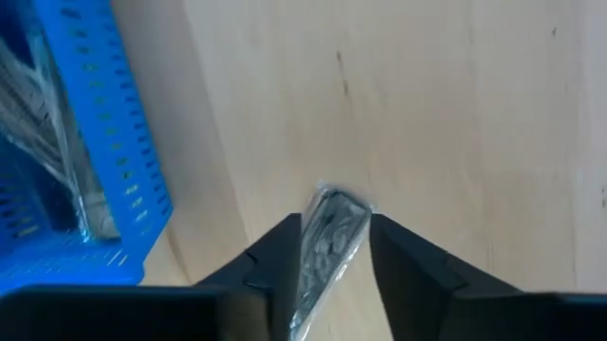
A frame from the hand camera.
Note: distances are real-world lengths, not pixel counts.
est. distance the point at [573, 134] to the point at [163, 202] - 223 mm
the point at [559, 255] z-depth - 175 mm
the point at [384, 200] distance from the point at [488, 242] - 66 mm
